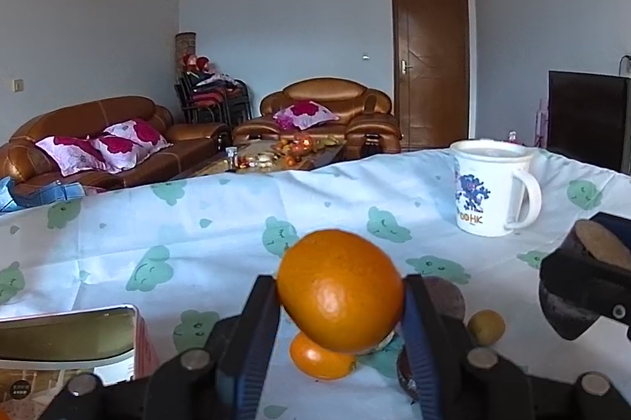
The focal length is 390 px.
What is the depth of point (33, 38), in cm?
207.5
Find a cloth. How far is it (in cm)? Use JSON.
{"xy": [223, 236], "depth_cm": 40.5}
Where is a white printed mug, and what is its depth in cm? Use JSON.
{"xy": [495, 188], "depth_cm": 39.6}
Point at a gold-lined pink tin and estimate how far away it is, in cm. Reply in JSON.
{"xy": [46, 327], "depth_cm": 19.8}
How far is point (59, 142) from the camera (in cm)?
197.4
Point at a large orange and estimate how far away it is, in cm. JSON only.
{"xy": [340, 299], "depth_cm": 10.1}
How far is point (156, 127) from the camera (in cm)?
326.2
